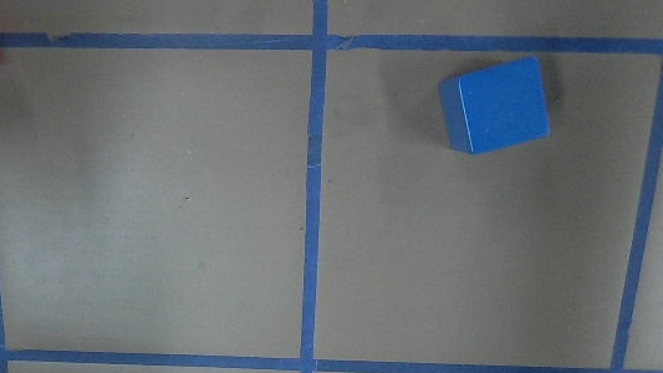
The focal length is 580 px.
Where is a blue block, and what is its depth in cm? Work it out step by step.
Position in the image: (495, 108)
Opposite edges: (445, 119), (543, 95)
Size in pixels = sqrt((543 - 445)^2 + (119 - 95)^2) = 101 px
Actual size: about 6.1 cm
Distance = focal length * actual size / size in pixels = 580 * 6.1 / 101 = 35.0 cm
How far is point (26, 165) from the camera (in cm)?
42.8
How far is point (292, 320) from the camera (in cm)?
44.7
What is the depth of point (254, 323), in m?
0.449
